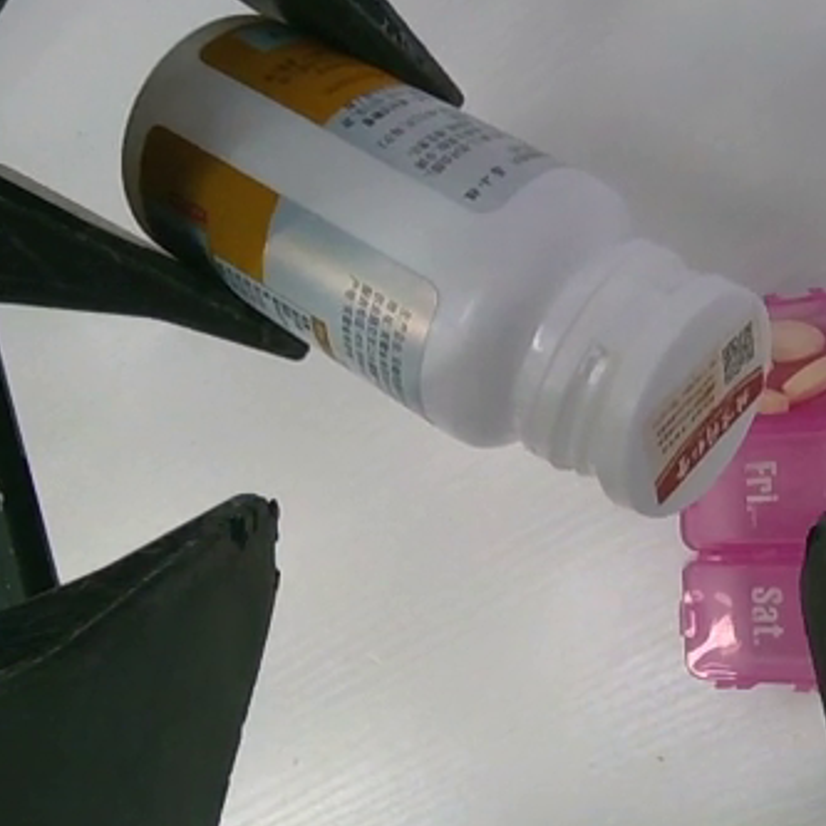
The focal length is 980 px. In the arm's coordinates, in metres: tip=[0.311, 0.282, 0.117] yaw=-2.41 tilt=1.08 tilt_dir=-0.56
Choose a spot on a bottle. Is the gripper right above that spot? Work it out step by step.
Bottle: pixel (422, 286)
Going straight down, the gripper lands at: (696, 533)
Error right in the picture ≈ -0.011 m
Error up in the picture ≈ 0.036 m
Picture right, in the arm's axes = (cos(yaw), sin(yaw)) = (cos(-2.41), sin(-2.41)) = (-0.744, -0.668)
Picture up, in the arm's axes = (-sin(yaw), cos(yaw)) = (0.668, -0.744)
Move = error right × picture right + error up × picture up = -0.011 × (-0.744, -0.668) + 0.036 × (0.668, -0.744) = (0.032, -0.019) m
Target = tip + move = (0.311, 0.282) + (0.032, -0.019) = (0.343, 0.263) m
Length of the move = √(0.032² + (-0.019)²) = 0.037 m
Lined up (within 0.02 m)? 0.037 ≥ 0.02, so no
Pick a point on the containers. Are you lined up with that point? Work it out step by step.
Containers: pixel (772, 537)
Going straight down, the gripper lands at: (696, 533)
Error right in the picture ≈ 0.017 m
Error up in the picture ≈ 0.000 m
Picture right, in the arm's axes = (cos(yaw), sin(yaw)) = (cos(-2.41), sin(-2.41)) = (-0.744, -0.668)
Picture up, in the arm's axes = (-sin(yaw), cos(yaw)) = (0.668, -0.744)
Move = error right × picture right + error up × picture up = 0.017 × (-0.744, -0.668) + 0.000 × (0.668, -0.744) = (-0.013, -0.011) m
Target = tip + move = (0.311, 0.282) + (-0.013, -0.011) = (0.298, 0.271) m
Length of the move = √((-0.013)² + (-0.011)²) = 0.017 m
Lined up (within 0.02 m)? 0.017 < 0.02, so yes
